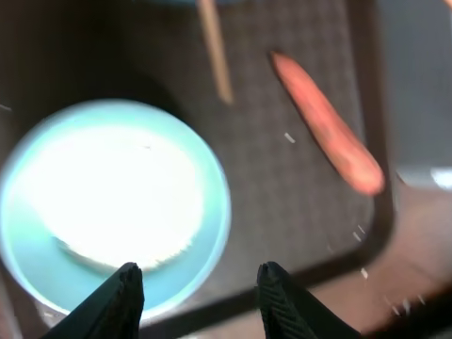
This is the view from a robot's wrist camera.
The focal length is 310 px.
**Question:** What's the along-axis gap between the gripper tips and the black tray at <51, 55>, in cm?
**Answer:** roughly 12.9 centimetres

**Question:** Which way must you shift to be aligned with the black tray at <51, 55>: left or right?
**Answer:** left

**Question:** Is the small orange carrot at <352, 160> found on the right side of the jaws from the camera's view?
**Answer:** yes

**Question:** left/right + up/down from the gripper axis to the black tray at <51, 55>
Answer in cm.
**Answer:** left: 9.0 centimetres and up: 5.3 centimetres

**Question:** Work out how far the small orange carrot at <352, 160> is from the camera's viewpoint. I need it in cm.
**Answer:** roughly 22.3 centimetres

